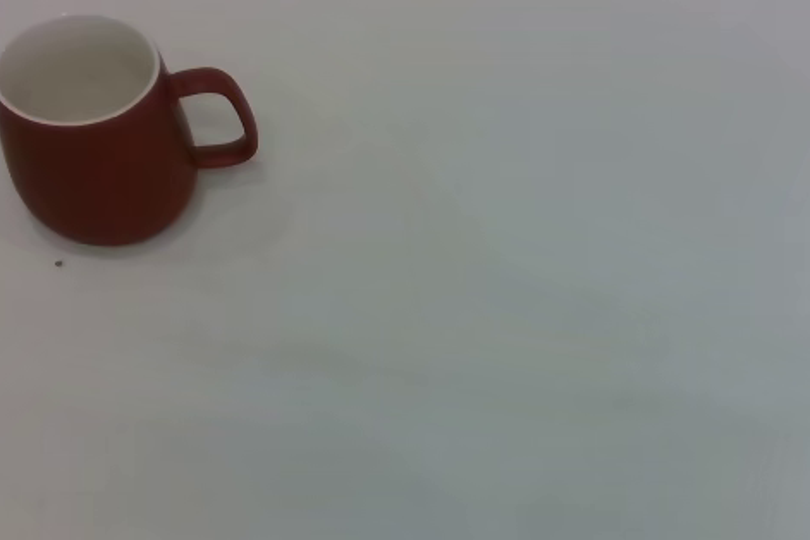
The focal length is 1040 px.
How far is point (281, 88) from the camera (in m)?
0.638
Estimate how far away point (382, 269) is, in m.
0.575
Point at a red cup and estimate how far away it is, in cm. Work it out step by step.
Position in the image: (97, 160)
Edge pixels: (19, 193), (168, 69)
Size in pixels = √((168 − 19)² + (193 − 69)²) = 194 px
Real size ≈ 10.1 cm
Depth = focal length × real size / size in pixels = 1040 × 10.1 / 194 = 54.1 cm
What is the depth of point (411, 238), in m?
0.588
